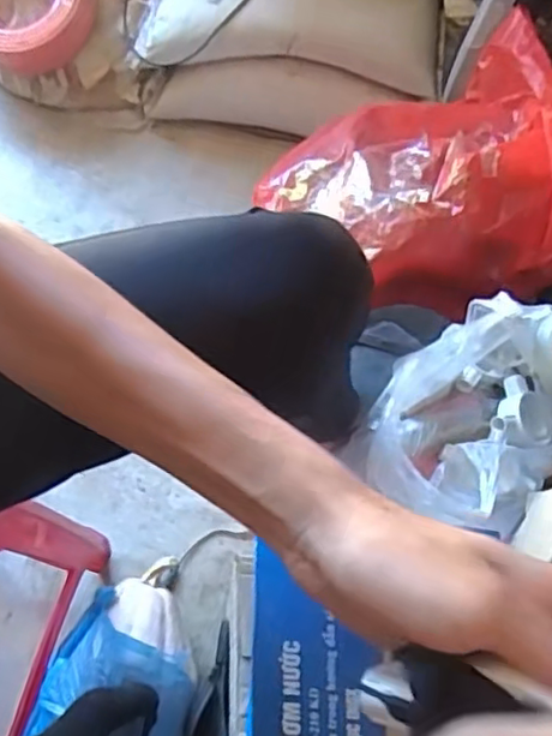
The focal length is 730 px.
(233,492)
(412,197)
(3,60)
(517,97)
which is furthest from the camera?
(3,60)

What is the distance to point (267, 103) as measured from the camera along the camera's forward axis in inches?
52.35

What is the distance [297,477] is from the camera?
0.30 meters

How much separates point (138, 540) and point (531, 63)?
852mm

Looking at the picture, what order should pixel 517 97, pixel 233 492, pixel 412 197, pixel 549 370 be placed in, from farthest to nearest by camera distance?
pixel 517 97, pixel 412 197, pixel 549 370, pixel 233 492

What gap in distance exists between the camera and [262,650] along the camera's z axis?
556mm

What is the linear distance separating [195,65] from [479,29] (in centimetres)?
47.9

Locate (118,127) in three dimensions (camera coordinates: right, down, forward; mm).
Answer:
(-298, -449, 1374)

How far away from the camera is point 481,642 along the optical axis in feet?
0.85

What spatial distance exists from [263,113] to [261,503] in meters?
1.15

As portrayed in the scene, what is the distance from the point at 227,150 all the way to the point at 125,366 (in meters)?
1.12

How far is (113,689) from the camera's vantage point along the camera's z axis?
2.553 ft

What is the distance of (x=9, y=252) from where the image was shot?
13.53 inches

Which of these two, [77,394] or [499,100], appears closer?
[77,394]

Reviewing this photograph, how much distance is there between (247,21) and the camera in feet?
4.11

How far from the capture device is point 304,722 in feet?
1.75

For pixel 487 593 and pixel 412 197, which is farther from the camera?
pixel 412 197

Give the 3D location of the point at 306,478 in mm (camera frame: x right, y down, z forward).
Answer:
(12, 46, 299)

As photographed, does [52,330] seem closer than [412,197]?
Yes

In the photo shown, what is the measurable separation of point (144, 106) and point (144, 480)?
71.0cm

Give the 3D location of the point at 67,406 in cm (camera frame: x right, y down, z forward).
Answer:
(-10.6, 2.0, 36.1)

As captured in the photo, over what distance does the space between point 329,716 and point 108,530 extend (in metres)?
0.57

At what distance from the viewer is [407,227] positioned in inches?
37.04
